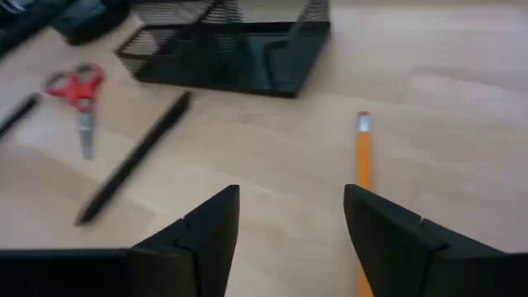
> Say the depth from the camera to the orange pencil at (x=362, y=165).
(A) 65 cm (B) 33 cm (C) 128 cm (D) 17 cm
D
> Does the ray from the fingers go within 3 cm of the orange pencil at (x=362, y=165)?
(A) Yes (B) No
B
